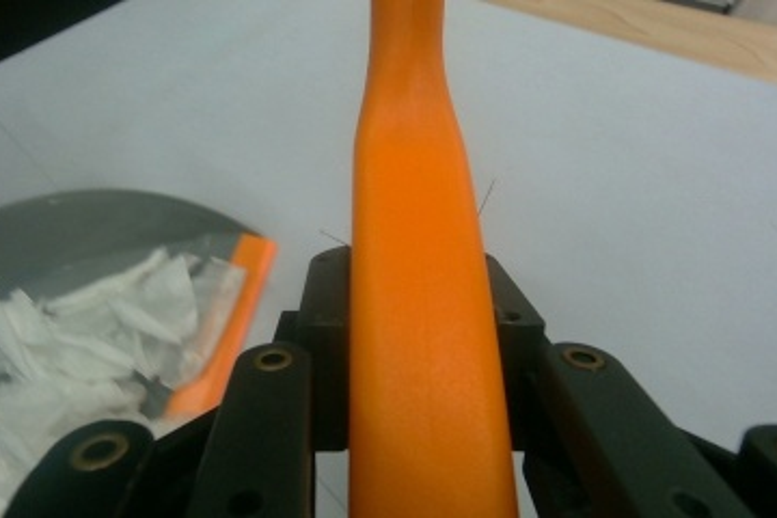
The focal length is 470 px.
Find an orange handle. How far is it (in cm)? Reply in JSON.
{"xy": [430, 437], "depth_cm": 6.6}
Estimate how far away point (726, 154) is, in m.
0.226
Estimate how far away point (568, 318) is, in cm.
18.5
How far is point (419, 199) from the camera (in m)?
0.089
